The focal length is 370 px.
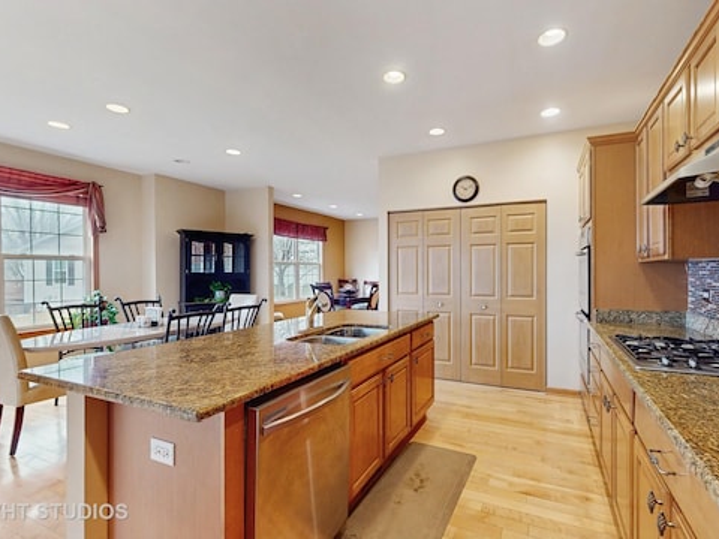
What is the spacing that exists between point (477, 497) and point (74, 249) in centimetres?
553

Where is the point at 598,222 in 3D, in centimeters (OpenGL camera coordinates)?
(179, 35, -261)

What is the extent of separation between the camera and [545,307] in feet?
12.2

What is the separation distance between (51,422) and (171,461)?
2.92 m

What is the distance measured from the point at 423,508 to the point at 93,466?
1542mm

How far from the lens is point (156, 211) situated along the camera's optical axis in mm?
5724

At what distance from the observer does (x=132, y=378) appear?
4.72 feet

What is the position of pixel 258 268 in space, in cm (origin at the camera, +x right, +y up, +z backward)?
(-169, 2, -659)

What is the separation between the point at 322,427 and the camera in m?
1.58

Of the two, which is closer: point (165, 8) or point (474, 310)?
point (165, 8)

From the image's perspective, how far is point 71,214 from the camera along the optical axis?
5137mm

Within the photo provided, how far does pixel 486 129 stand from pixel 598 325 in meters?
2.15

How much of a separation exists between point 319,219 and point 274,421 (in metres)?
8.29

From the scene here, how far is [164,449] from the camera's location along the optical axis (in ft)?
4.38

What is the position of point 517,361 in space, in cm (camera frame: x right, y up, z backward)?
(171, -99, -383)

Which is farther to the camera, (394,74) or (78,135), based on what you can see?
(78,135)

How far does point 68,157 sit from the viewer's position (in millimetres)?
4967

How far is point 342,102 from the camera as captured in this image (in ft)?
10.3

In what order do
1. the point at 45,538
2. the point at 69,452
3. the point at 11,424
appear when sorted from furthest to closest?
the point at 11,424 > the point at 45,538 > the point at 69,452

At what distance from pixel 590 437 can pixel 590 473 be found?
0.54m

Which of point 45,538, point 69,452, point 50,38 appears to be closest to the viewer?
point 69,452

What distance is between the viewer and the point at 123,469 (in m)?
1.45
